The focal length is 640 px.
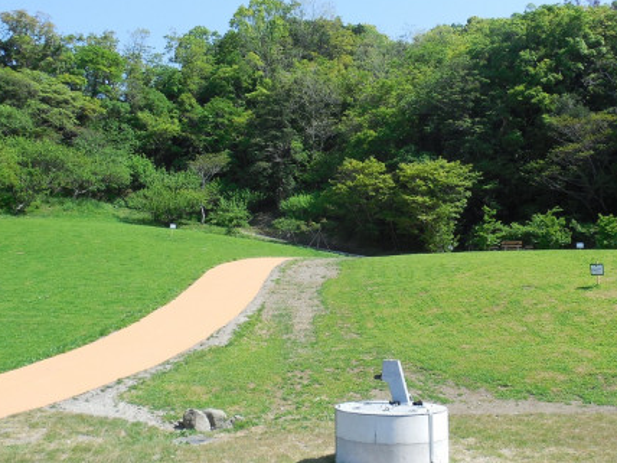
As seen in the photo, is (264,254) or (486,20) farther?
(486,20)

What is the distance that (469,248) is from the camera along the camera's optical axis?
3344 centimetres

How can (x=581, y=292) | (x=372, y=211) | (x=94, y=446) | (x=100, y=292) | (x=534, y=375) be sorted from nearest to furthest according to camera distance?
(x=94, y=446)
(x=534, y=375)
(x=581, y=292)
(x=100, y=292)
(x=372, y=211)

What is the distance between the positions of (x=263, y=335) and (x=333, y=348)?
221cm

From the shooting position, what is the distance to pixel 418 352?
542 inches

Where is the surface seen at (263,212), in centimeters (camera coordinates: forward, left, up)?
(4679, 329, 140)

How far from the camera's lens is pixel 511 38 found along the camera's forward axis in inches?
1511

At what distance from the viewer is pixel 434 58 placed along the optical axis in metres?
45.6

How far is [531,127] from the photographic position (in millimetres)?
35875

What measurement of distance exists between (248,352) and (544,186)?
986 inches

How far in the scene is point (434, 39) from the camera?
5344cm

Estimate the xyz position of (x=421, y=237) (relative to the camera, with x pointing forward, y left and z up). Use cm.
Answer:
(3348, -597, -29)

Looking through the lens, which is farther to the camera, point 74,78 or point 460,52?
point 74,78

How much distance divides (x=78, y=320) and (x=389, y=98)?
29.8m

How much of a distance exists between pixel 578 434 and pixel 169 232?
27866 millimetres

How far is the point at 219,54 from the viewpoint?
6289 cm

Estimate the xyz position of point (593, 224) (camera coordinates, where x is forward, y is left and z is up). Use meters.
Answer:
(30.96, -14.07, 0.35)

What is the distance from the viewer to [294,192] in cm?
4511

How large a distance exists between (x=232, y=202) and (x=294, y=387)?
31618 mm

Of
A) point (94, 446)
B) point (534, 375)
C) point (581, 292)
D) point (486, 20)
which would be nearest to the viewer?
point (94, 446)

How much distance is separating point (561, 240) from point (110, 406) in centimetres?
2281

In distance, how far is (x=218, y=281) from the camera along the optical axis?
2200cm

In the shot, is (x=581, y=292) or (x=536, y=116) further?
(x=536, y=116)
